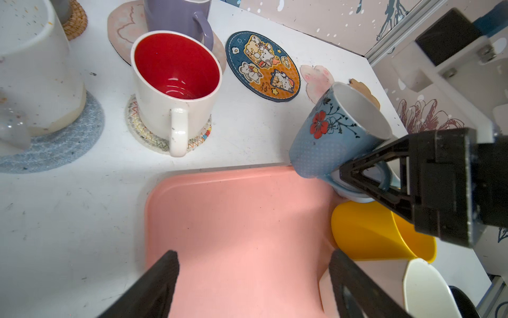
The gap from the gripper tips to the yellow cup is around 0.201m.
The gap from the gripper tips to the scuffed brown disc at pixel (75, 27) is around 0.340m.
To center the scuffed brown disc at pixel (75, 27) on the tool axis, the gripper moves 0.232m to the left and 0.123m up.
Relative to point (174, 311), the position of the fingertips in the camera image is higher.
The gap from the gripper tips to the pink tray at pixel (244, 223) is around 0.136m.
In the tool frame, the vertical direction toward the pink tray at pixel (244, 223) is down.
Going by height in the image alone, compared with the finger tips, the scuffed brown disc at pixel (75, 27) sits higher.
